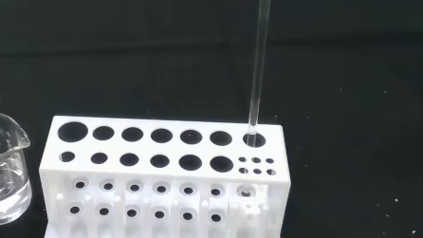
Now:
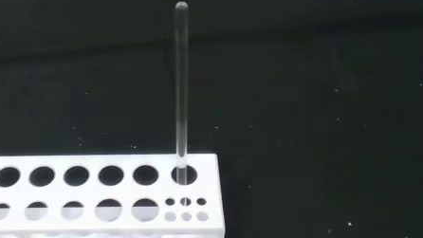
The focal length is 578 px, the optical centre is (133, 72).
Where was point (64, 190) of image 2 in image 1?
[152, 145]
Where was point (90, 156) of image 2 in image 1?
[172, 122]
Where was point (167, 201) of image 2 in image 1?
[240, 159]
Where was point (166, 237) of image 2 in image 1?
[233, 198]
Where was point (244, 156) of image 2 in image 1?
[300, 141]
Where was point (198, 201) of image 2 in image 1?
[267, 160]
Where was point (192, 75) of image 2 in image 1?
[252, 72]
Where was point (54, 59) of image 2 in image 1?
[129, 53]
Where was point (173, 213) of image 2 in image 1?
[245, 168]
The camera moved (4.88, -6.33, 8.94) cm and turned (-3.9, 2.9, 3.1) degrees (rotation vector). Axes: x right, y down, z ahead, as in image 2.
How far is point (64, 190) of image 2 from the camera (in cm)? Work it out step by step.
Match in image 1: (152, 145)
Lens distortion: small
Corrected for the turn = (152, 145) rotated by (3.9, -2.9, -3.1) degrees = (126, 105)
Disparity in y = 105 - 190 = -85 px
Pixels from centre = 105 - 72 = 33 px
Depth = (focal length × move down - pixels from centre × move ahead) / disparity = (578 × (-6.33) - 33 × 8.94) / (-85) = (-3658.74 - 295.02) / (-85) = -3953.76 / (-85) = 46.5 cm
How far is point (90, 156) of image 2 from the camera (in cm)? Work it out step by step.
Match in image 1: (172, 122)
Lens distortion: small
Corrected for the turn = (172, 122) rotated by (3.9, -2.9, -3.1) degrees = (144, 81)
Disparity in y = 81 - 156 = -75 px
Pixels from centre = 81 - 72 = 9 px
Depth = (focal length × move down - pixels from centre × move ahead) / disparity = (578 × (-6.33) - 9 × 8.94) / (-75) = (-3658.74 - 80.46) / (-75) = -3739.2 / (-75) = 49.9 cm
